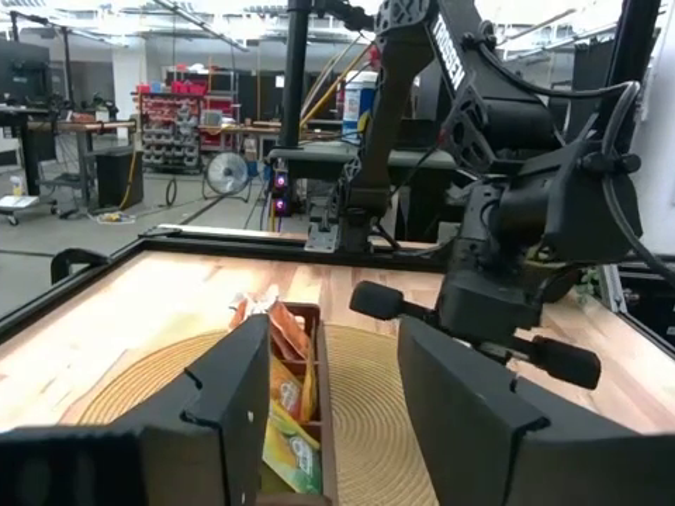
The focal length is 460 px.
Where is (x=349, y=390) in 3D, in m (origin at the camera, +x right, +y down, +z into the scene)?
(0.010, 0.131, 0.436)

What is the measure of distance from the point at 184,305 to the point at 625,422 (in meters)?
0.484

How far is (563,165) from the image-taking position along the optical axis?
1.003 ft

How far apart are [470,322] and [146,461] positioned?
0.319 metres

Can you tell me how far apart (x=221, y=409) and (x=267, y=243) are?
739 millimetres

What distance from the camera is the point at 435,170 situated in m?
1.046

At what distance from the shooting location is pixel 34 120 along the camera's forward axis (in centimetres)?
352.1

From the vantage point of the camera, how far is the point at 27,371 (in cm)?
41.5

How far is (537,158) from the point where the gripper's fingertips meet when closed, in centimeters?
27.6

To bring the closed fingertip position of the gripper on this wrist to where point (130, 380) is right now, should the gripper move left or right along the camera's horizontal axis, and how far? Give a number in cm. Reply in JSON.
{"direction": "left", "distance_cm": 19.7}

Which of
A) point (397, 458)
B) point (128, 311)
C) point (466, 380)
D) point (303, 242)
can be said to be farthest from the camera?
point (303, 242)

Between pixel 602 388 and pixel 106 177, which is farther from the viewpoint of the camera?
pixel 106 177

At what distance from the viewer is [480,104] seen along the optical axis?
35.6 cm

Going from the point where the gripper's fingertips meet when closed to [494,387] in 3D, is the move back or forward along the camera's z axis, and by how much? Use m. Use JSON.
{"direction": "back", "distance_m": 0.036}

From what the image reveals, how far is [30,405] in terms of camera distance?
37.2 centimetres

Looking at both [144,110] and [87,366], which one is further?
[144,110]

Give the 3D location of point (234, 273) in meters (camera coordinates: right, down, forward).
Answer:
(-0.159, 0.031, 0.686)

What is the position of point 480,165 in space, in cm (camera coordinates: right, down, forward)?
(10.7, -6.6, 35.4)

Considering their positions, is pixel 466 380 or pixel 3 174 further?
pixel 3 174

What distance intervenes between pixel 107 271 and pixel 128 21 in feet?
15.838

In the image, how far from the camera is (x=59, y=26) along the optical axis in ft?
14.161

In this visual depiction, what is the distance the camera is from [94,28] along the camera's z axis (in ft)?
14.505

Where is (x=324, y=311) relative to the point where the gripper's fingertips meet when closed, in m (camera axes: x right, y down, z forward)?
(-0.019, 0.056, 0.483)

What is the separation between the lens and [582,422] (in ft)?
0.209

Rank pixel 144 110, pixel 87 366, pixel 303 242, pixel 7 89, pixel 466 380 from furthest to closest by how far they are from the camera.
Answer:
pixel 144 110 → pixel 7 89 → pixel 303 242 → pixel 87 366 → pixel 466 380

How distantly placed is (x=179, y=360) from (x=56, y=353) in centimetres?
13.0

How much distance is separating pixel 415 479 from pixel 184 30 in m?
5.128
